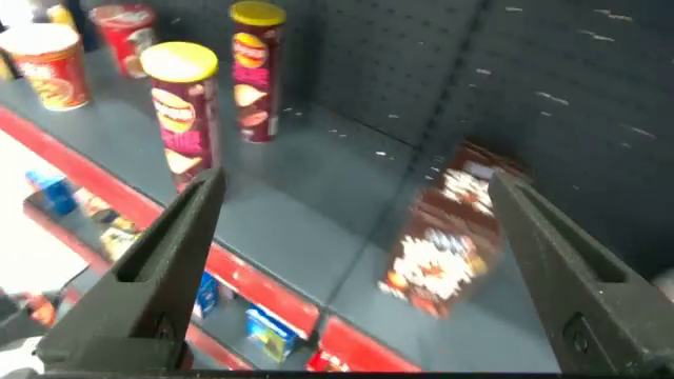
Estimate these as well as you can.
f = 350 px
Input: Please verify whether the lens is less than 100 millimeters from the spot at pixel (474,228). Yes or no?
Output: No.
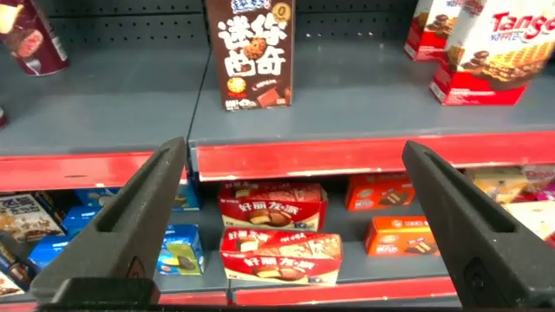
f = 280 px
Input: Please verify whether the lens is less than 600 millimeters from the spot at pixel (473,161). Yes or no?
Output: Yes.
